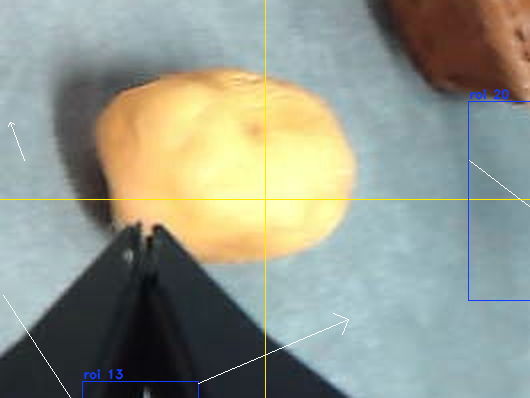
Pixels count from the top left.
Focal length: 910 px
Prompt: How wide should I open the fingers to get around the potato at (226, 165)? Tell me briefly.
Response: Just about 5.5 cm.

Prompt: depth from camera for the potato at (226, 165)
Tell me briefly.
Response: Close to 24.4 cm.

